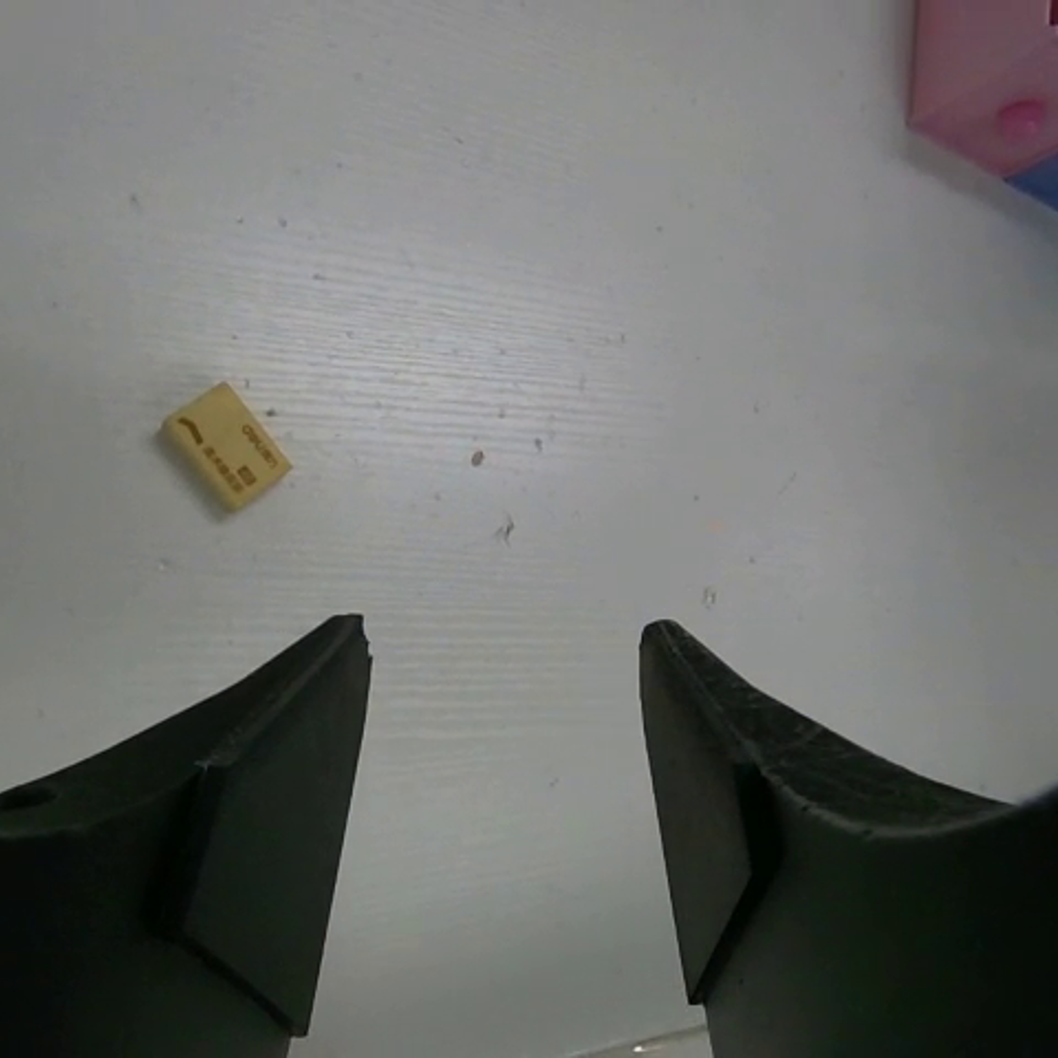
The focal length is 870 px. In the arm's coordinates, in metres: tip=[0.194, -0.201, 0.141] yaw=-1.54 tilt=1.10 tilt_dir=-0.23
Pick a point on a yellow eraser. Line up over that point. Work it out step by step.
Yellow eraser: pixel (217, 430)
Spot straight below the gripper: (323, 651)
Gap right in the picture ≈ -0.036 m
Gap up in the picture ≈ 0.062 m
Picture right, in the arm's axes = (cos(yaw), sin(yaw)) = (cos(-1.54), sin(-1.54)) = (0.031, -1.000)
Picture up, in the arm's axes = (-sin(yaw), cos(yaw)) = (1.000, 0.031)
Move = gap right · picture right + gap up · picture up = -0.036 · (0.031, -1.000) + 0.062 · (1.000, 0.031) = (0.061, 0.038) m
New position = tip + move = (0.194, -0.201) + (0.061, 0.038) = (0.255, -0.163) m
Distance to move = √(0.061² + 0.038²) = 0.072 m
Already lined up (within 0.02 m)? 0.072 ≥ 0.02, so no
